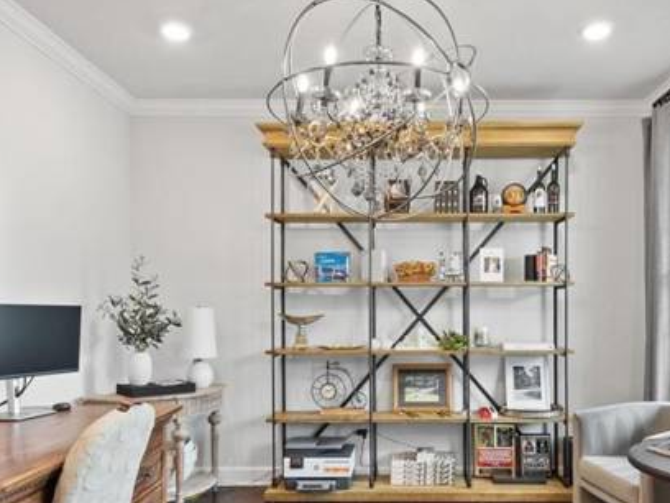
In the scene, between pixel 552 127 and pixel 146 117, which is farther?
pixel 146 117

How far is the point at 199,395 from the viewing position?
3.80 m

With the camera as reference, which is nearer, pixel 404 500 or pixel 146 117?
pixel 404 500

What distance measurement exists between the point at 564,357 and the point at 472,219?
124 centimetres

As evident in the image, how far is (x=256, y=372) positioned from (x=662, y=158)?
3.22 metres

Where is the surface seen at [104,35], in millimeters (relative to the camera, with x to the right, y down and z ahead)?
(-1238, -1177, 3557)

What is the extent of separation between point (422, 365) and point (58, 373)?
7.54 ft

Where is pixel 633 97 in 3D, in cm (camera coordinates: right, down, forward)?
(219, -112, 412)

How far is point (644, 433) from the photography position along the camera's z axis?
3.16 meters

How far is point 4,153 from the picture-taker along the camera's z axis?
10.6ft

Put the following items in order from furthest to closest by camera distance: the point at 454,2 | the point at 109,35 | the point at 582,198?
1. the point at 582,198
2. the point at 109,35
3. the point at 454,2

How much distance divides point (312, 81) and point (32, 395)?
7.99 ft

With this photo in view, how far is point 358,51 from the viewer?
11.9 ft

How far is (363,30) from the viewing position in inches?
133

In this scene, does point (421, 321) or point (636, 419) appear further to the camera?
point (421, 321)

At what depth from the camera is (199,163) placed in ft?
15.1

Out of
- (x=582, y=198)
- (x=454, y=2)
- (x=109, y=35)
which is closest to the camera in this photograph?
(x=454, y=2)

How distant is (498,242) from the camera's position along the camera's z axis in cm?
429

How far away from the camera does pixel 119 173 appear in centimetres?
445

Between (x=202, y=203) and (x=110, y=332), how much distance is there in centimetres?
112

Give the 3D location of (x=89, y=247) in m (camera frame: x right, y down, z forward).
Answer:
(-1.52, -0.01, 3.99)

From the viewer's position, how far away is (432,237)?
4.33 m

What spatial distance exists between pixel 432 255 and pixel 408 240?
21 cm
